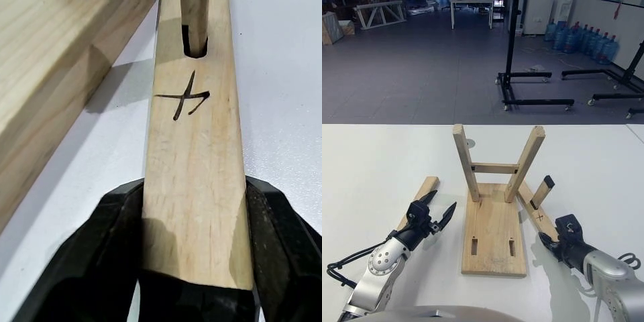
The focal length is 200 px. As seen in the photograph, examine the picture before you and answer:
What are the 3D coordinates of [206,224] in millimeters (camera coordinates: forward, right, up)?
(76, 17, -24)

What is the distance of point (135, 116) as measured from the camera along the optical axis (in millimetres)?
134

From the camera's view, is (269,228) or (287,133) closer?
(269,228)

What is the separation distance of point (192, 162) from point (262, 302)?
5.7 centimetres

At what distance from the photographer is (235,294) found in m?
0.066

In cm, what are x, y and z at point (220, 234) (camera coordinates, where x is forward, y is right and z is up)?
(7.3, 2.2, -2.8)

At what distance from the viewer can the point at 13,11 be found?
0.138m

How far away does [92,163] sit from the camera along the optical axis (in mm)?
125

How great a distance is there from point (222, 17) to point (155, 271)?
0.138m

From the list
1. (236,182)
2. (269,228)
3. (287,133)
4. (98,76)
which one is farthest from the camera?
(98,76)

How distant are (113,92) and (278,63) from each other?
112mm

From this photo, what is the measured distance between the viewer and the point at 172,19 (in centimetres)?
12.5

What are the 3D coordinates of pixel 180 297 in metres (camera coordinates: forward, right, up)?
(0.069, 0.007, -0.048)

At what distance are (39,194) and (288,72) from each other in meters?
0.167

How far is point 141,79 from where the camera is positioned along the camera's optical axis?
14.7 centimetres

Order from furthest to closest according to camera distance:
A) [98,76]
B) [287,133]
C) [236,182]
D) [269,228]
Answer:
[98,76] → [287,133] → [236,182] → [269,228]

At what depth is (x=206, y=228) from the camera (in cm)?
7.5

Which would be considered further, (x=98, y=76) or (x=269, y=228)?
(x=98, y=76)

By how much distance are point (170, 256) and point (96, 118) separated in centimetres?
10.0

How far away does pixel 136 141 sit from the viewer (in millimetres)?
126

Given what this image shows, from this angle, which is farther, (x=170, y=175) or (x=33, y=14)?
(x=33, y=14)

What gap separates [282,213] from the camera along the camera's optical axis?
5.9 centimetres

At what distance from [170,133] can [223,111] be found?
0.028m
